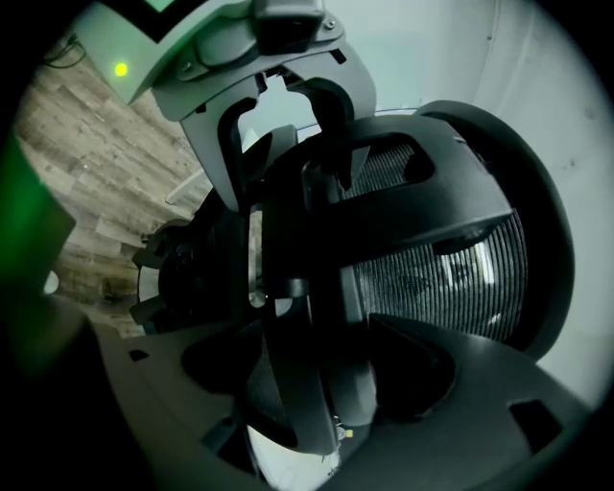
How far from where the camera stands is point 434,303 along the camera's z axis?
685 mm

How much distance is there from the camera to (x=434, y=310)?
2.202 ft

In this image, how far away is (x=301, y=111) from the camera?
129.0 cm

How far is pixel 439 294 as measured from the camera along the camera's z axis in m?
0.691

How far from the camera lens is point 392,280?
0.793 metres

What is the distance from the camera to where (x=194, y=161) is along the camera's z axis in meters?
0.902

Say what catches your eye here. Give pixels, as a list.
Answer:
- black spine bar (293, 384)

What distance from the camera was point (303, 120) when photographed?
1384mm
